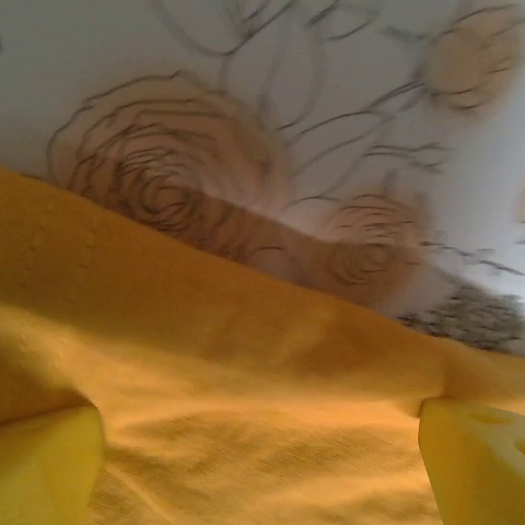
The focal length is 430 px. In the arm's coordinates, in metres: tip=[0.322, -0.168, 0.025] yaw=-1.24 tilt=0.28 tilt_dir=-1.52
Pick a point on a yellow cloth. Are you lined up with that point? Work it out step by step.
Yellow cloth: pixel (257, 398)
Spot straight below the gripper: (258, 419)
Offset right in the picture ≈ -0.001 m
Offset up in the picture ≈ 0.011 m
Picture right, in the arm's axes = (cos(yaw), sin(yaw)) = (cos(-1.24), sin(-1.24)) = (0.325, -0.946)
Picture up, in the arm's axes = (-sin(yaw), cos(yaw)) = (0.946, 0.325)
Move = offset right × picture right + offset up × picture up = -0.001 × (0.325, -0.946) + 0.011 × (0.946, 0.325) = (0.010, 0.005) m
Target = tip + move = (0.322, -0.168) + (0.010, 0.005) = (0.332, -0.163) m
Length of the move = √(0.010² + 0.005²) = 0.011 m
Lined up (within 0.02 m)? 0.011 < 0.02, so yes
